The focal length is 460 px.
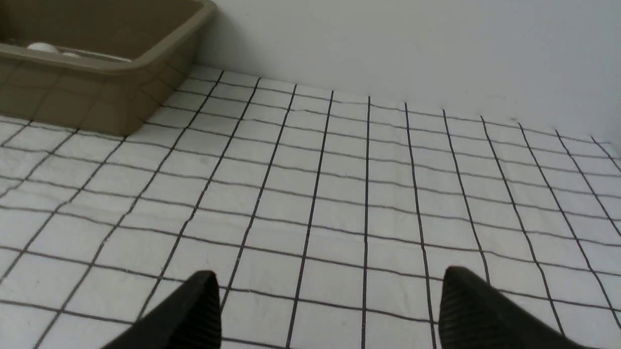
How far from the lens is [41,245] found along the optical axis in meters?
0.339

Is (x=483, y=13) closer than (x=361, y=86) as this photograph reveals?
Yes

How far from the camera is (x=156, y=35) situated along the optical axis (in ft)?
1.948

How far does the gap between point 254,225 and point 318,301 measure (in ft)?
0.308

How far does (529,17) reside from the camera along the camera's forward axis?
553 millimetres

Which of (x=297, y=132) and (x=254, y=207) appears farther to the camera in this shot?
(x=297, y=132)

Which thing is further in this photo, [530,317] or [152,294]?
[152,294]

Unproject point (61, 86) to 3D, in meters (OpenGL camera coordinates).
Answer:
(-0.228, 0.081, -0.428)

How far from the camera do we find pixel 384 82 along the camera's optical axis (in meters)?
0.627

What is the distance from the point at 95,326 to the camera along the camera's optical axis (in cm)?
29.3

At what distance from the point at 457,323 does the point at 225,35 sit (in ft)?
1.892

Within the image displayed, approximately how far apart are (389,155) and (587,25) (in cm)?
28.9

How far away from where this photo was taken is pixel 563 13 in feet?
1.788

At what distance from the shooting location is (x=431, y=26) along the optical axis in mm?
575

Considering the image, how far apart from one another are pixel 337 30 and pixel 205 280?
21.02 inches

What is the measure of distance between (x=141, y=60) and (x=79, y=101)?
80 mm

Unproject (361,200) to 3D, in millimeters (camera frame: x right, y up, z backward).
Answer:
(49, -25, -442)

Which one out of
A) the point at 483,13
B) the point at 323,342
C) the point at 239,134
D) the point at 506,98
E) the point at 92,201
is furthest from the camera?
the point at 506,98

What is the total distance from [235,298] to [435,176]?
269 millimetres

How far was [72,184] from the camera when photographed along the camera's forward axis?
1.325 feet

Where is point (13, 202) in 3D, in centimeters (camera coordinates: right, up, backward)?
(-23.8, -2.2, -37.2)

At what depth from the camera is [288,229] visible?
0.393 m

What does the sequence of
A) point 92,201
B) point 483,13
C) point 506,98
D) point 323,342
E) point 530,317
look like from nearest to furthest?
1. point 530,317
2. point 323,342
3. point 92,201
4. point 483,13
5. point 506,98
